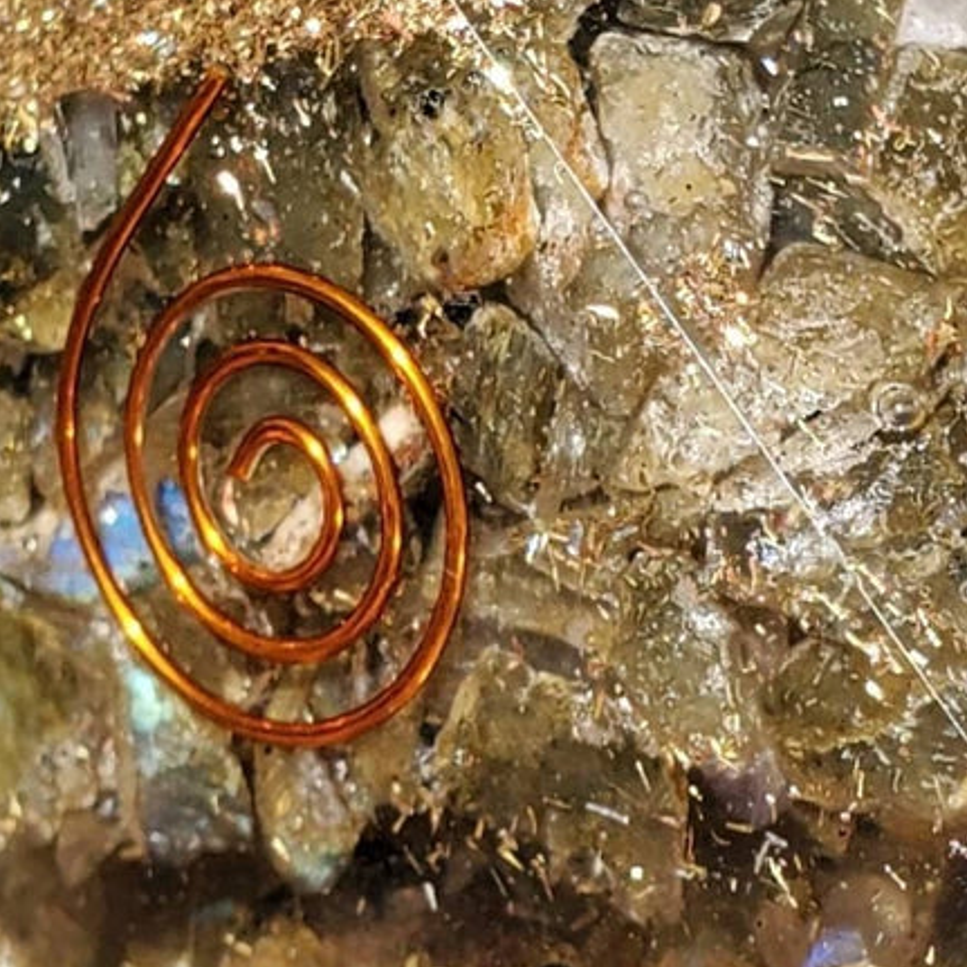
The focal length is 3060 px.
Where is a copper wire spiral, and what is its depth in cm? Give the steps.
Location: (245, 465)
Opposite edges: (146, 169), (357, 734)
Size in pixels = √((357 − 146)² + (734 − 169)²) = 603 px
Actual size ≈ 2.5 cm
Distance = focal length × actual size ÷ size in pixels = 3060 × 2.5 ÷ 603 = 12.7 cm
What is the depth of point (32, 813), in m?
0.12
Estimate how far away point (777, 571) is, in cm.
12.6
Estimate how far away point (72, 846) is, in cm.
12.5
